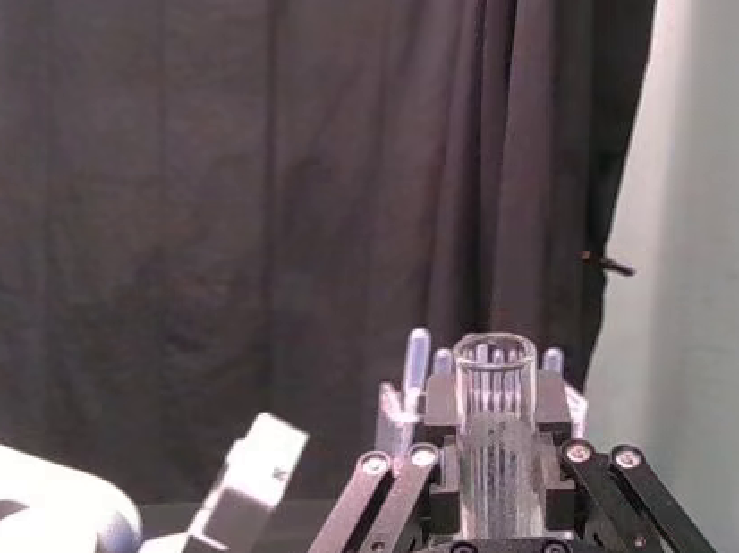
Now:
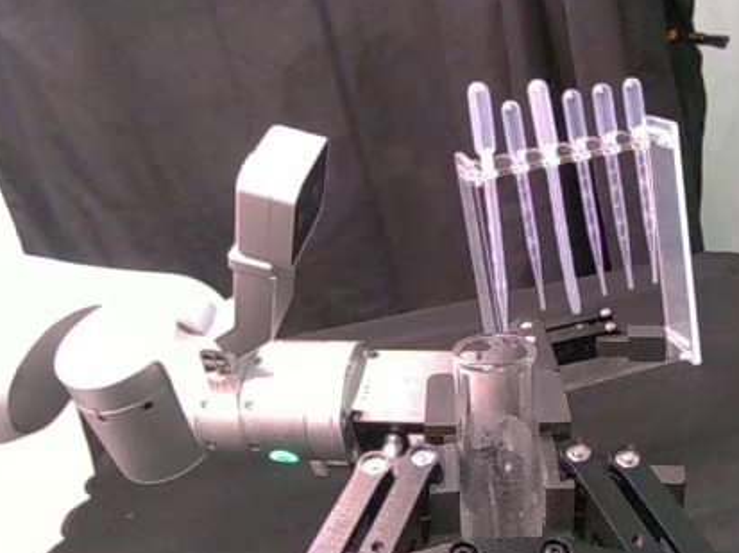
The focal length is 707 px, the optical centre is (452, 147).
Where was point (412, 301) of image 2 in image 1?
hidden
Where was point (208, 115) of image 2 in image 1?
[124, 219]
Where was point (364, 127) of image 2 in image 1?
[277, 270]
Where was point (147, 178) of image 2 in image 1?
[39, 266]
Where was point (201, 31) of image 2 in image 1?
[143, 137]
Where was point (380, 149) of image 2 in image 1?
[287, 294]
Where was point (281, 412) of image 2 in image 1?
out of view
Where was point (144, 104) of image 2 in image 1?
[60, 192]
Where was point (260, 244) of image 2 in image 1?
[231, 530]
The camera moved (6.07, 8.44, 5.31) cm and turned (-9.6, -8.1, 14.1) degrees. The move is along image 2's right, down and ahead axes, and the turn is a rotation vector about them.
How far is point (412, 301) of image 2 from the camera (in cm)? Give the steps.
Same point in image 1: hidden, so can't triangulate
Depth ≈ 126.8 cm
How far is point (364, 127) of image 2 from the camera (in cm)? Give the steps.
Same point in image 1: (277, 270)
Lens distortion: small
Corrected for the turn = (277, 270) rotated by (9.6, 8.1, -14.1) degrees = (401, 175)
Parallax in y = 175 − 127 = 48 px
Pixels from centre = 175 − 147 = 28 px
Depth = (focal length × move down − pixels from centre × move ahead) ÷ parallax = (707 × 8.44 − 28 × 5.31) ÷ 48 = (5967.08 − 148.68) ÷ 48 = 5818.4 ÷ 48 = 121.2 cm
